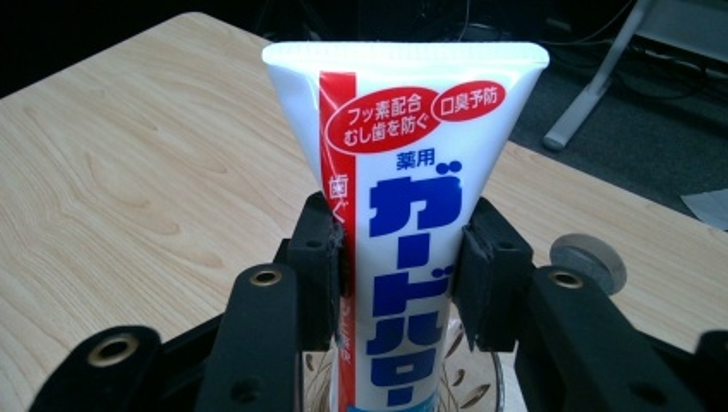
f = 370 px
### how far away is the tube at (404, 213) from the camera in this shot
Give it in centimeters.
8.1

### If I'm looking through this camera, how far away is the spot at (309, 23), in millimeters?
1366

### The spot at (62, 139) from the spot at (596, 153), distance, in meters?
1.364

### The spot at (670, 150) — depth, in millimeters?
1214

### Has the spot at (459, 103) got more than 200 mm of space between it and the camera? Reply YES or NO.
NO

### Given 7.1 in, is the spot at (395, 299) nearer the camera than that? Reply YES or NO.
YES

